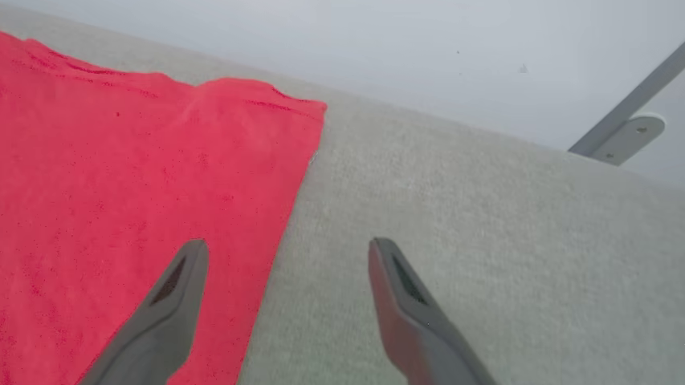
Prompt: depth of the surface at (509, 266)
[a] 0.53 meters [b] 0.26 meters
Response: b

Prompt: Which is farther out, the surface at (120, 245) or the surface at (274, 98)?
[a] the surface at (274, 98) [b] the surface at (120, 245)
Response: a

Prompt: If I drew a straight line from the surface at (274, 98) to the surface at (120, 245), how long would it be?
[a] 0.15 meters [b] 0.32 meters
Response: a

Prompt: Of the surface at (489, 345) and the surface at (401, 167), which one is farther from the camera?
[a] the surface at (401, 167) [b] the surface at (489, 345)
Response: a

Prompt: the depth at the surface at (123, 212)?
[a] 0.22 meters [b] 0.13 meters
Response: a

